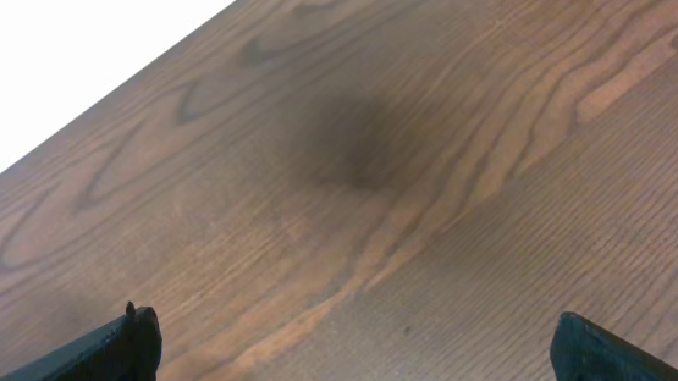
**Is the point at (131, 71) nearer to the point the photo was taken from than the point at (122, 286)? Answer in JSON.**
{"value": false}

**What's the camera's distance to the point at (65, 205) (meters)? Answer in JSON.**
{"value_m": 0.419}

**The point at (78, 257) is how far from the point at (516, 272) (meters)? Answer in JSON.**
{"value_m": 0.401}

**Judging from the image, how far is the point at (65, 205) from the point at (249, 348) (meters)? Answer in JSON.**
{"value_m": 0.258}

**please estimate depth for the point at (516, 272)
(in meters) Answer in JSON.**
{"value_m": 0.292}

**Find the distance between the point at (78, 257) and the camera. (in meters) Answer in JSON.**
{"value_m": 0.394}

**Measure the straight-line distance from the point at (303, 210) to the point at (122, 286). (in meters) Answer in JSON.**
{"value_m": 0.184}

**How far into the scene is the point at (249, 348), counting from the camera (meters)? Answer in JSON.**
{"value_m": 0.322}

